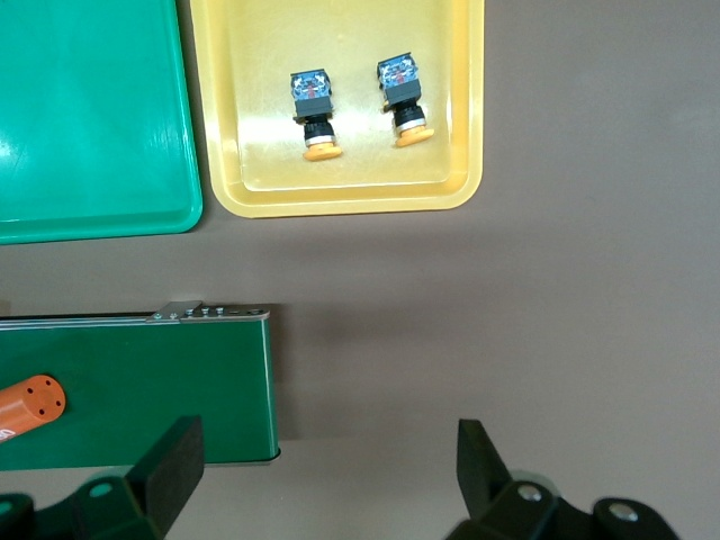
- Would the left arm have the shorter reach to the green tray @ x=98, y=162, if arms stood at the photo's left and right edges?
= yes
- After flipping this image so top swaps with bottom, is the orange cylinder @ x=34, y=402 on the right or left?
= left
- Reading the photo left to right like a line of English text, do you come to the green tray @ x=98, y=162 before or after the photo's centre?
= before
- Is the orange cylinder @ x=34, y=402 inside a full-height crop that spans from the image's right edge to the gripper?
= no
